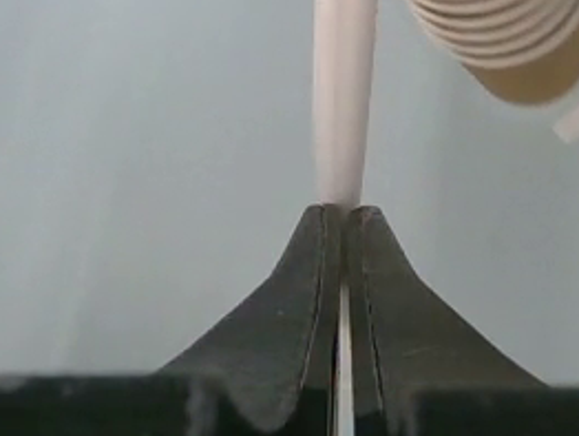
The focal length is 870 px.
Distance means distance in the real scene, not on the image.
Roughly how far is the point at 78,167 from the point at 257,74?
0.150m

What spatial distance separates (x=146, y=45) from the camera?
632mm

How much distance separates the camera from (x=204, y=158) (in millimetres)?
579

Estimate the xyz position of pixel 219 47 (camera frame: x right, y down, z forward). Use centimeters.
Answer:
(-4.8, -11.9, 60.0)

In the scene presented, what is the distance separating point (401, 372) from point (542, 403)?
1.86 inches

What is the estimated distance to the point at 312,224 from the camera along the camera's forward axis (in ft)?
0.441

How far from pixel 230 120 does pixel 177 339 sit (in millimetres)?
145

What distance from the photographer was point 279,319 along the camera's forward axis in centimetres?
9.6

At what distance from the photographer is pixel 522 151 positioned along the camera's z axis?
1.567 feet

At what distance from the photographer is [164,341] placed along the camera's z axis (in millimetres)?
553

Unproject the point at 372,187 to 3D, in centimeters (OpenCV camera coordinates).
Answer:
(5.0, -1.9, 51.6)

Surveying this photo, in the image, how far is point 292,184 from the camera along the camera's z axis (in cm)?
54.2

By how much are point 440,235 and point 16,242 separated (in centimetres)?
31.5

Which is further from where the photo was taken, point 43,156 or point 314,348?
point 43,156

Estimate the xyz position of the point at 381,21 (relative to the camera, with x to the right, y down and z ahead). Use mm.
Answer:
(59, -127, 545)

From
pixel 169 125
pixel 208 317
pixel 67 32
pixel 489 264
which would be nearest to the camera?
pixel 489 264

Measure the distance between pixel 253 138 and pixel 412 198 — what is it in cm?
12.1

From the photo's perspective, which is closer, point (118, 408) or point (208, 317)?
point (118, 408)

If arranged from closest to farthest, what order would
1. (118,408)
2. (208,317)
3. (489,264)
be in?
(118,408) → (489,264) → (208,317)

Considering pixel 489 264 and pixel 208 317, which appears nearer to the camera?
pixel 489 264

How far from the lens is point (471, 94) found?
19.77 inches

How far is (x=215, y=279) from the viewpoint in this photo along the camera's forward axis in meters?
0.548

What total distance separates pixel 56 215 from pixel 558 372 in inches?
14.20
